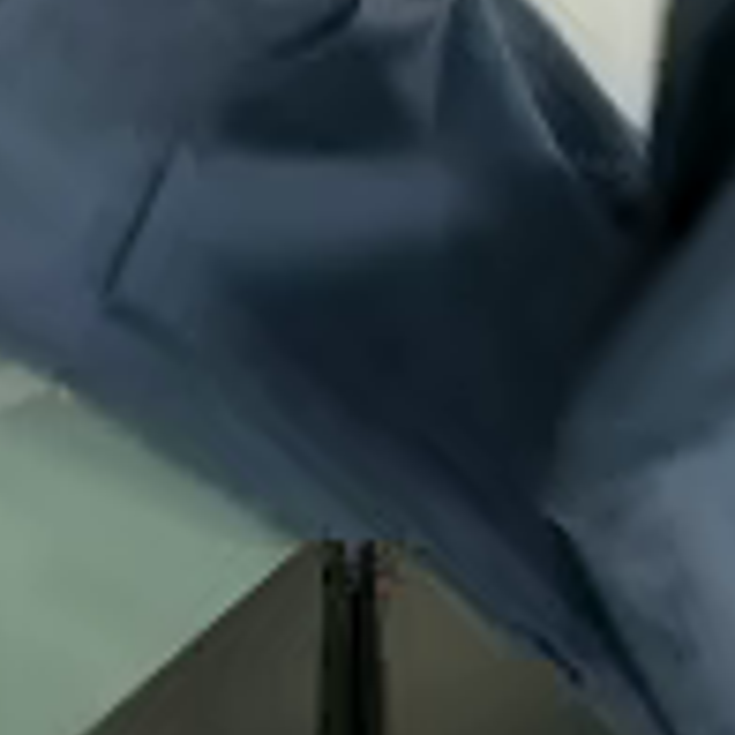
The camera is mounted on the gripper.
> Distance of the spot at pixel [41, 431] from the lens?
About 399 mm.
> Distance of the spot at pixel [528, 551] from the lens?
About 482 mm.
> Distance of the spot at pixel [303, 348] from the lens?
About 442 mm.
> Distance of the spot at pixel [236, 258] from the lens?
About 430 mm.
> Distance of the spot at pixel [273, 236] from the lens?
About 436 mm.
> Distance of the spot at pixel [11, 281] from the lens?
About 386 mm.
